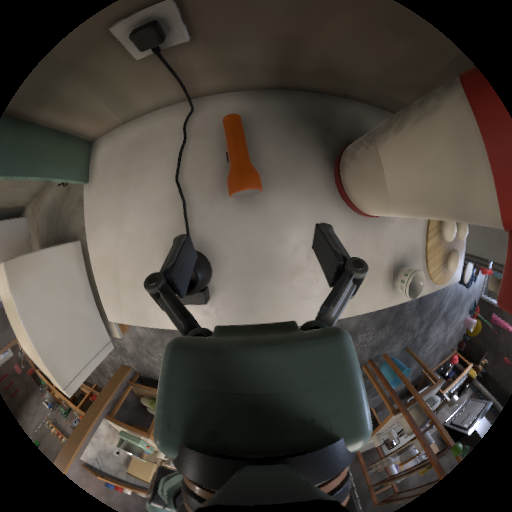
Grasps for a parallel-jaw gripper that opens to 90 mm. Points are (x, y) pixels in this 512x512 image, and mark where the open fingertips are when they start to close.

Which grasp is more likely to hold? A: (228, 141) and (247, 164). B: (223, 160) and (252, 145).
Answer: B

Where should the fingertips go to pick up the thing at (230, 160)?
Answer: [[221, 158], [254, 151]]

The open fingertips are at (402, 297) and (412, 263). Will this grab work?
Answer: Yes

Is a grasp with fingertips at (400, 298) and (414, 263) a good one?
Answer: Yes

